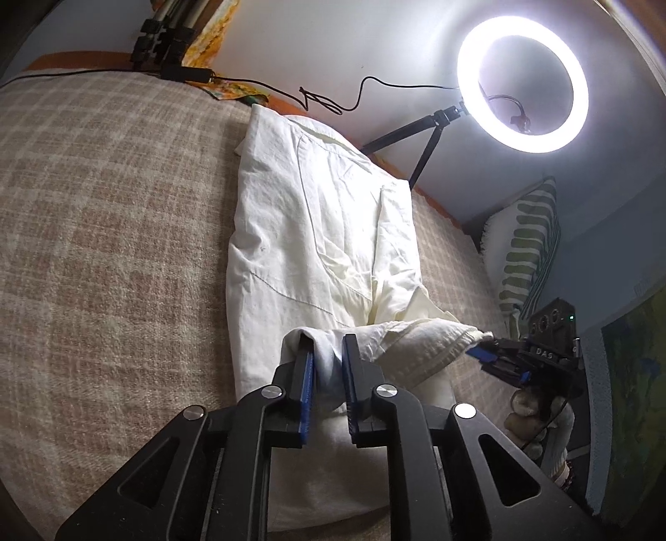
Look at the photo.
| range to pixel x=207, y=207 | 17.8 centimeters |
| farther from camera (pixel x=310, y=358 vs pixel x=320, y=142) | Pixel x=320, y=142 |
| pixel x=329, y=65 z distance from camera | 32.0 centimeters |
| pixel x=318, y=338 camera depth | 10.9 centimeters |
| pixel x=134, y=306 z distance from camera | 11.5 centimeters |
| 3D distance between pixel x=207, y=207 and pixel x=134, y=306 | 9.7 centimeters |
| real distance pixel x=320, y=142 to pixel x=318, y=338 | 30.5 centimeters |
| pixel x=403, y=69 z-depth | 33.2 centimeters |
